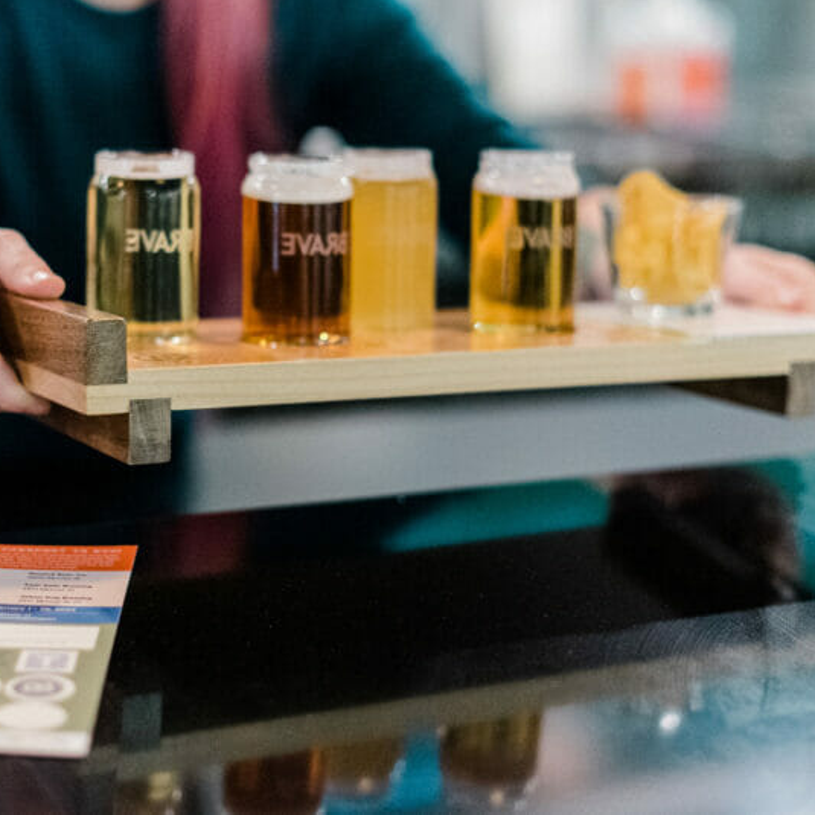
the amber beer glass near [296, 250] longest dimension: 0.10 metres
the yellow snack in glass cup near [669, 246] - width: 0.07 metres
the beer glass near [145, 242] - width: 0.06 metres
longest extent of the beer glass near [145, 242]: 0.10 metres
